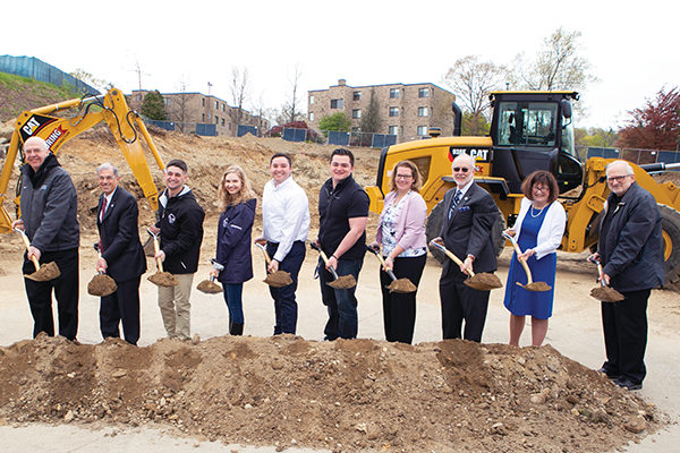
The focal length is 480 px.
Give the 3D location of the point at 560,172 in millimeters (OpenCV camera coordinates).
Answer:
(3944, -963, 8508)

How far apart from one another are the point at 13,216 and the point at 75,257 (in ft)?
26.8

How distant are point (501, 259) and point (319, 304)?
4.97m

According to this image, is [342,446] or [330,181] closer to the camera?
[342,446]

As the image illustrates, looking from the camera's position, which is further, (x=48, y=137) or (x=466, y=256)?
(x=48, y=137)

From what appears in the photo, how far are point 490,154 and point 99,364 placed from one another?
286 inches

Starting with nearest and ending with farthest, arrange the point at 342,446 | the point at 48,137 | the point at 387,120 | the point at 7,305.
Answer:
the point at 342,446, the point at 7,305, the point at 48,137, the point at 387,120

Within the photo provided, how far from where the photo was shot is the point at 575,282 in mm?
8195

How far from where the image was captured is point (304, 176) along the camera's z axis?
69.3ft

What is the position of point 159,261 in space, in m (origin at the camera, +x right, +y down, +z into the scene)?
(-1.58, 0.30, 4.16)

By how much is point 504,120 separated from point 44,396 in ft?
25.8

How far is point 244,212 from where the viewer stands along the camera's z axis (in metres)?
4.29

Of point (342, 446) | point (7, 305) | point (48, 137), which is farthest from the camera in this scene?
point (48, 137)

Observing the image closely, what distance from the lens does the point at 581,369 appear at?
3.66m

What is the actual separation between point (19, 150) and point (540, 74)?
32.7 meters

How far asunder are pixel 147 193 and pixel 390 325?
5734 millimetres

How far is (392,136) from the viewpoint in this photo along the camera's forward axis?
2891cm

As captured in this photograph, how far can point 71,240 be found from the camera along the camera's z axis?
164 inches

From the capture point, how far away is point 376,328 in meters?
5.56

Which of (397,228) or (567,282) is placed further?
(567,282)

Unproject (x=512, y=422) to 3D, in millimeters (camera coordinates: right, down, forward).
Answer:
(1144, 1301, 3146)

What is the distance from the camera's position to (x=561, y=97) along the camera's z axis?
321 inches

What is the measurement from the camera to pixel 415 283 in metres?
4.24
